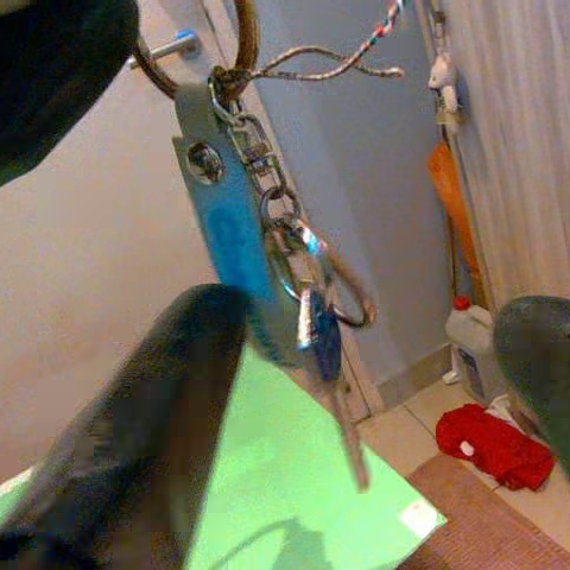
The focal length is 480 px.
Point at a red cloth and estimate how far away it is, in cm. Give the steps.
Location: (494, 445)
Edges: (440, 416), (548, 478)
Size in the image = √((548 - 440)² + (478 - 416)²) = 125 px
True size ≈ 26.6 cm
Depth = focal length × true size / size in the image = 480 × 26.6 / 125 = 102.1 cm
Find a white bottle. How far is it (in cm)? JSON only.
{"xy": [473, 343], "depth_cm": 106.1}
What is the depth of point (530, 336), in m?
0.088
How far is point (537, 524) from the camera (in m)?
0.872
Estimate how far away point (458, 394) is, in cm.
120.7
